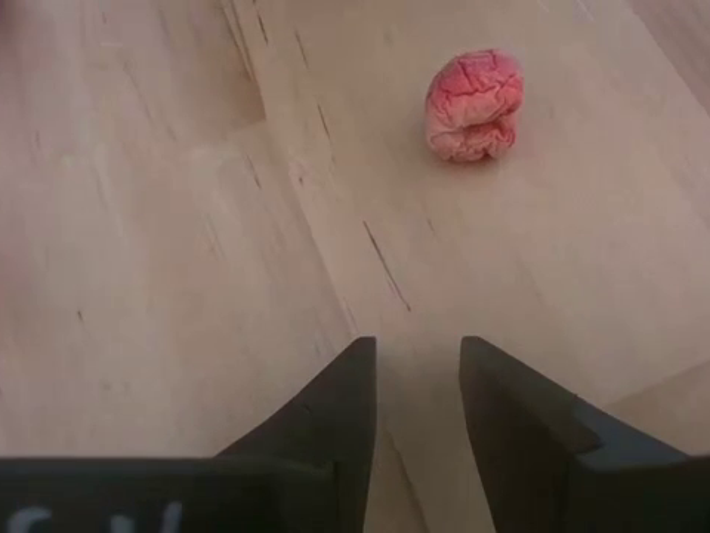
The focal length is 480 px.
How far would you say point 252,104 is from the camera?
13.9cm

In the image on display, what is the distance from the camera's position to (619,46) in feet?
0.439

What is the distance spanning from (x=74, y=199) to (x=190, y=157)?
1.31 inches

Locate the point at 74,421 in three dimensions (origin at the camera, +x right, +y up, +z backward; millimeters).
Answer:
(-67, -37, -117)

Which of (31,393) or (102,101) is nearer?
(31,393)

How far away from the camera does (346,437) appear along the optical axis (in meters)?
0.063

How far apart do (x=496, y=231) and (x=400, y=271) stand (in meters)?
0.027

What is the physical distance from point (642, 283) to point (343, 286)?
0.074 m

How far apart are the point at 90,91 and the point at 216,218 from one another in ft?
0.196

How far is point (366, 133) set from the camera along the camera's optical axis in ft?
0.435

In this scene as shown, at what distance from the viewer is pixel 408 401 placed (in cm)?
11.1

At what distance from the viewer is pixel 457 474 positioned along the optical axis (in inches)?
4.14

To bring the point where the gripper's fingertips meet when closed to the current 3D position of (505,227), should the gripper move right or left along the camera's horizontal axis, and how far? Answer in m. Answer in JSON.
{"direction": "right", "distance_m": 0.022}

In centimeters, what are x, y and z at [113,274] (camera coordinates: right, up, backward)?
(-6.3, -0.2, -12.7)

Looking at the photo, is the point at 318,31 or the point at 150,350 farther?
the point at 318,31

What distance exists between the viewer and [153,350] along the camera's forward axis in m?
0.120

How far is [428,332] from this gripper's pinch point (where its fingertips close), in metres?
0.008

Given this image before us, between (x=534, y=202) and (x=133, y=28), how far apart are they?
0.432 ft

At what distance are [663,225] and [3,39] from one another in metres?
0.201

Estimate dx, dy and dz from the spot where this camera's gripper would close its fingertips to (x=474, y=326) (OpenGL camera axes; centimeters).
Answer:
(1.3, 0.5, -0.6)

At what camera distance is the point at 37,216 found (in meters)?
0.135

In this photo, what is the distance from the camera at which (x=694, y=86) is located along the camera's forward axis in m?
0.128

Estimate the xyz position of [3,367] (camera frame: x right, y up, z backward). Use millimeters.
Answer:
(-87, -25, -123)

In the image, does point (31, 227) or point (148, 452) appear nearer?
point (148, 452)

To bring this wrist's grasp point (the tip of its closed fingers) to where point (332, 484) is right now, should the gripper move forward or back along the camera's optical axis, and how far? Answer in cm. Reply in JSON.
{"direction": "back", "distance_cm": 5.6}
